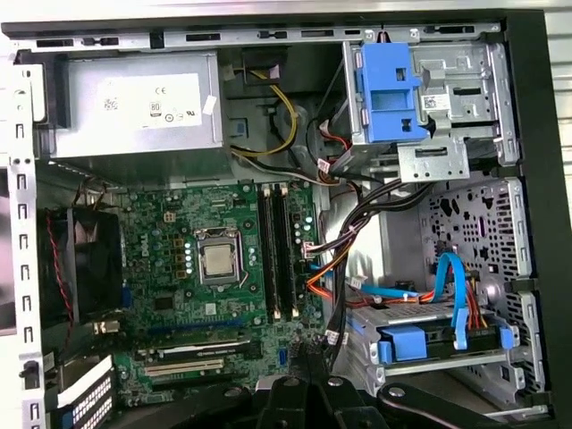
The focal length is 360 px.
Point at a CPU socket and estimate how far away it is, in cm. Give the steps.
Pixel: (219, 245)
Edges: (216, 228), (222, 284)
Apparent size = sqrt((222 - 216)^2 + (284 - 228)^2) = 56 px
Actual size: about 6.5 cm
Distance = focal length * actual size / apparent size = 360 * 6.5 / 56 = 41.8 cm
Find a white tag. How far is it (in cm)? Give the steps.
Pixel: (165, 100)
Edges: (98, 104), (200, 99)
Apparent size = sqrt((200 - 98)^2 + (104 - 99)^2) = 102 px
Actual size: about 8.0 cm
Distance = focal length * actual size / apparent size = 360 * 8.0 / 102 = 28.2 cm
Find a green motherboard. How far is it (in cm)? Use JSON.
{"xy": [217, 303], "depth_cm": 41.4}
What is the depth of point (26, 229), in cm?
25.3
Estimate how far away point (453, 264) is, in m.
0.290
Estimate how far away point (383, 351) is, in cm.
28.3
